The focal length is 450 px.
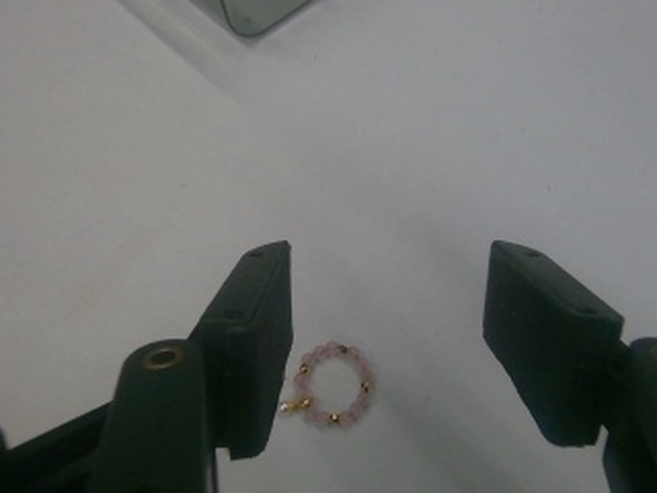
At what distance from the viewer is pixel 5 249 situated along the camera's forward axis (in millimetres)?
177

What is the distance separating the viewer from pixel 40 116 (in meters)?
0.204

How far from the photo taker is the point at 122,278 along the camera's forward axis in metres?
0.169

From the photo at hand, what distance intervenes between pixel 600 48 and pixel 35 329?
267mm

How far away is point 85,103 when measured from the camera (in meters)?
0.206

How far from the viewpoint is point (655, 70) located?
0.198 metres

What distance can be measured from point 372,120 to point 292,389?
0.116m

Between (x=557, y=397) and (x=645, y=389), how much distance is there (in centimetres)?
1.7

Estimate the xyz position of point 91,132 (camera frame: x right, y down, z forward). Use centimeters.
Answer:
(-10.4, -5.0, 19.9)

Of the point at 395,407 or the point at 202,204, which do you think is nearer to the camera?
the point at 395,407

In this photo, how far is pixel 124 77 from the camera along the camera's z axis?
0.212m

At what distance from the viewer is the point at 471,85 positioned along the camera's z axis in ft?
0.654

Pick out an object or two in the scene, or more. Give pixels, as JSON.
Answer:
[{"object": "box", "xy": [257, 11]}, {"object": "bracelet", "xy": [335, 387]}]

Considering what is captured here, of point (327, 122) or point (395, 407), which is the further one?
point (327, 122)

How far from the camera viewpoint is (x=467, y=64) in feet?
0.670

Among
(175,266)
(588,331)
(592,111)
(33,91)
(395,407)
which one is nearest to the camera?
(588,331)

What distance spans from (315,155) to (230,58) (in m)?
0.070

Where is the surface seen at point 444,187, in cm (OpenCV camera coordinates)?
(4.7, -2.4, 17.8)
